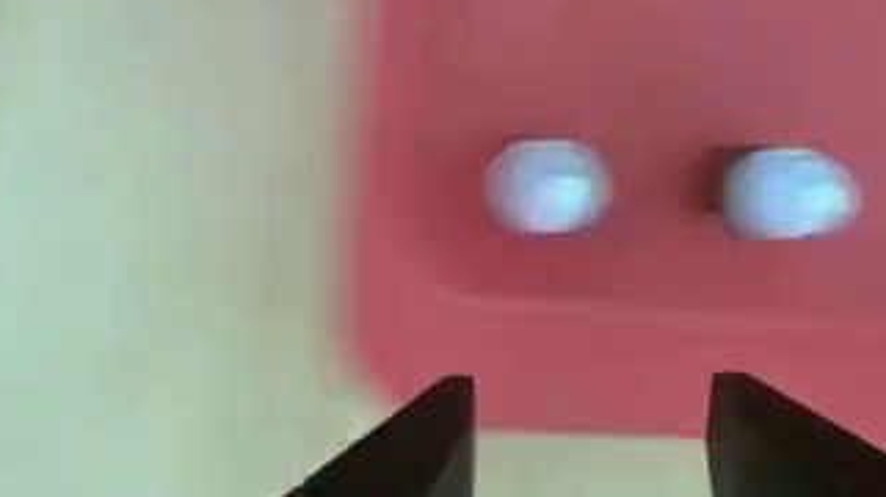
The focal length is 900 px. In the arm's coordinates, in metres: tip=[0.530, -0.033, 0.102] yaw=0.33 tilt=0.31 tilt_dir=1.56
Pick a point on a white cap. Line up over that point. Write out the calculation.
White cap: at (788, 183)
Spot straight below the gripper: (511, 319)
Gap right in the image ≈ 0.048 m
Gap up in the image ≈ 0.030 m
Image right, in the arm's axes = (cos(yaw), sin(yaw)) = (cos(0.33), sin(0.33)) = (0.946, 0.324)
Image up, in the arm's axes = (-sin(yaw), cos(yaw)) = (-0.324, 0.946)
Move = gap right × image right + gap up × image up = 0.048 × (0.946, 0.324) + 0.030 × (-0.324, 0.946) = (0.036, 0.044) m
New position = tip + move = (0.530, -0.033) + (0.036, 0.044) = (0.566, 0.011) m
Length of the move = √(0.036² + 0.044²) = 0.057 m
Already lined up (within 0.02 m)? 0.057 ≥ 0.02, so no
